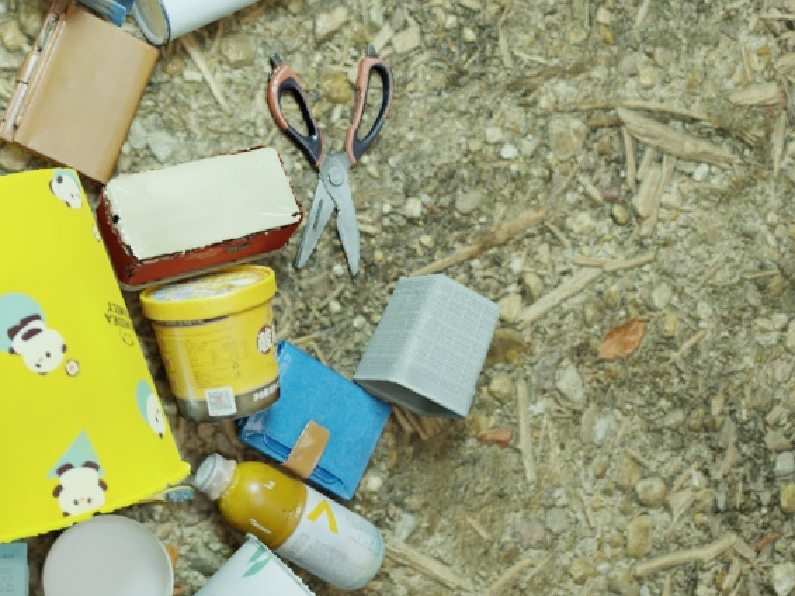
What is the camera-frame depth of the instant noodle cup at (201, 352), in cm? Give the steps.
Edge pixels: (212, 272), (211, 421)
Physical size across the line of sight: about 13.0 cm
Size in pixels = sqrt((212 - 211)^2 + (421 - 272)^2) = 149 px
Focal length: about 1290 px
Depth = focal length * physical size / size in pixels = 1290 * 13.0 / 149 = 112.6 cm
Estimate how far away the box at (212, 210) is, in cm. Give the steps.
Edge pixels: (103, 239), (293, 191)
Physical size across the line of sight: about 17.0 cm
Size in pixels = sqrt((293 - 103)^2 + (239 - 191)^2) = 196 px
Depth = focal length * physical size / size in pixels = 1290 * 17.0 / 196 = 111.9 cm
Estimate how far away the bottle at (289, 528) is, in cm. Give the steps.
Edge pixels: (199, 465), (378, 571)
Physical size across the line of sight: about 19.0 cm
Size in pixels = sqrt((378 - 199)^2 + (571 - 465)^2) = 208 px
Depth = focal length * physical size / size in pixels = 1290 * 19.0 / 208 = 117.8 cm
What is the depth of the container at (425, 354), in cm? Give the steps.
Edge pixels: (452, 279), (403, 407)
Physical size across the line of sight: about 13.0 cm
Size in pixels = sqrt((452 - 403)^2 + (407 - 279)^2) = 137 px
Depth = focal length * physical size / size in pixels = 1290 * 13.0 / 137 = 122.4 cm
